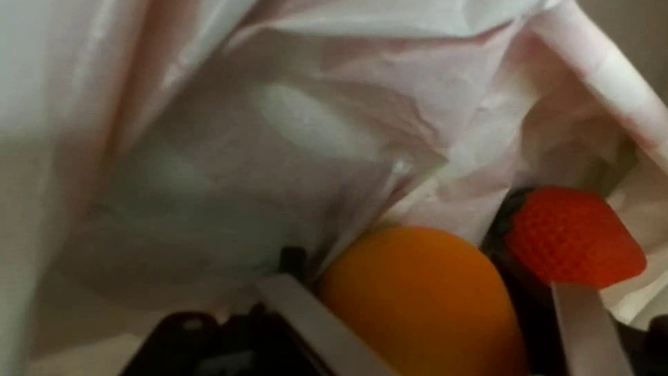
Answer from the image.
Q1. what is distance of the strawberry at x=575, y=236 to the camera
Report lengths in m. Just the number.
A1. 0.178

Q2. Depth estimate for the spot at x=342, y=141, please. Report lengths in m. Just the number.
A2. 0.139

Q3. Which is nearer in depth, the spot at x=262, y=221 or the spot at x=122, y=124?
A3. spot at x=122, y=124

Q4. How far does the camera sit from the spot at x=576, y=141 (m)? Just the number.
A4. 0.186

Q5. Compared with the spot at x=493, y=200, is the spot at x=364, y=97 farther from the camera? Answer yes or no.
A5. no

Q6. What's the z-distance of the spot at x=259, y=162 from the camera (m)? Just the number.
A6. 0.135

